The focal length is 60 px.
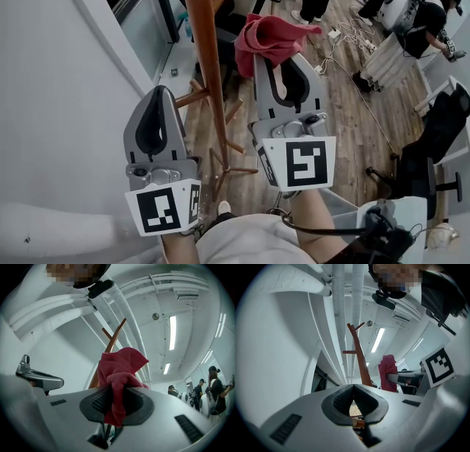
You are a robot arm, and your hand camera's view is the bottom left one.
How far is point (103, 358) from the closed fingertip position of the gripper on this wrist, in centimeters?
5.7

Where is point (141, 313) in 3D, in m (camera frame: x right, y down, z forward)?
(0.726, -1.338, 1.305)

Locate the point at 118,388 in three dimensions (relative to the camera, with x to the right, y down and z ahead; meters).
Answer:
(0.002, 0.053, 0.089)

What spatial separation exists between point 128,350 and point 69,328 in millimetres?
686

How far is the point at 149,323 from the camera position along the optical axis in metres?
1.471

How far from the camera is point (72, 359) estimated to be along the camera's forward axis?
44.8 centimetres

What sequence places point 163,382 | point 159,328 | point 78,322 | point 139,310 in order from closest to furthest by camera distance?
point 78,322 → point 139,310 → point 159,328 → point 163,382

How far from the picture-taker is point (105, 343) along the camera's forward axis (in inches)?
34.81

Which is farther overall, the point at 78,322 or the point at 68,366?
the point at 78,322

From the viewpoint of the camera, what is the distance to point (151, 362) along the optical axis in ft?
9.455

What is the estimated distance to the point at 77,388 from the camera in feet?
1.385

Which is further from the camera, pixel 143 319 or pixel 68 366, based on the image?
pixel 143 319

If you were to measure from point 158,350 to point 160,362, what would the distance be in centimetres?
98.7

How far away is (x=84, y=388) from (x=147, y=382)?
2250 mm

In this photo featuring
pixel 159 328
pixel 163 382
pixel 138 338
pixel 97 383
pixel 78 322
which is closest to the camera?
pixel 97 383

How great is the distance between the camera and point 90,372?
1.925ft

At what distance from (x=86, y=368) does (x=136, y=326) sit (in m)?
0.774

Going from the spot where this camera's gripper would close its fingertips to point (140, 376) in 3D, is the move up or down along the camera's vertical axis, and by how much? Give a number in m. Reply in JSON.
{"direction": "down", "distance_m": 0.577}

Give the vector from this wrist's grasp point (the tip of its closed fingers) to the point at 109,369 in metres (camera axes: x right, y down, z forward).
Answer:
(-0.010, -0.029, 0.003)

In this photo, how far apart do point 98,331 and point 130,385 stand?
2.876 feet

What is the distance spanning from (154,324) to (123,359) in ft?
6.927

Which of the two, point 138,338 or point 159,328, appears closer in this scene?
point 138,338

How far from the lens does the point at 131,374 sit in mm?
97

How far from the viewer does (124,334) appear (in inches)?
28.87

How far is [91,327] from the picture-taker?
687 mm

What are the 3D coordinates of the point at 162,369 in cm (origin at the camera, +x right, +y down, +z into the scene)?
(304.7, 82.7, 314.8)

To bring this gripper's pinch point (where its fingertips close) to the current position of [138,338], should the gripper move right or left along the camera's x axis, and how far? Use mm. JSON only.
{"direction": "right", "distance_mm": 303}
